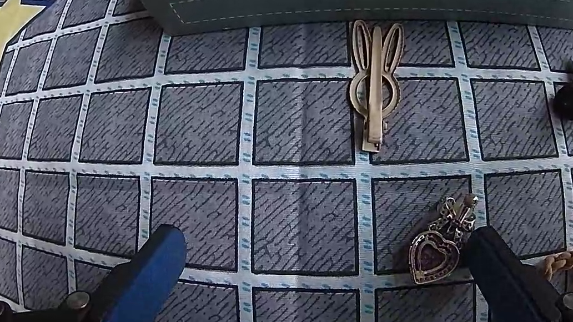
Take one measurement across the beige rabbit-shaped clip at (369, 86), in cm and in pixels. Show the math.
Real size ≈ 1.9 cm
Opposite edges: (350, 85), (399, 88)
Size in pixels = √((399 − 350)² + (88 − 85)²) = 49 px
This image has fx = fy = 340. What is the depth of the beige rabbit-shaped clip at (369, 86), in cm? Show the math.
Distance from the camera = focal length × real size / size in pixels = 340 × 1.9 / 49 = 13.2 cm
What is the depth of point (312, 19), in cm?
13.8
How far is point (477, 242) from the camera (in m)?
0.098
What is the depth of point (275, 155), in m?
0.125
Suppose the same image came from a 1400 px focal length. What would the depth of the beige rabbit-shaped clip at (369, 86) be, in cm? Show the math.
Distance from the camera = focal length × real size / size in pixels = 1400 × 1.9 / 49 = 54.3 cm
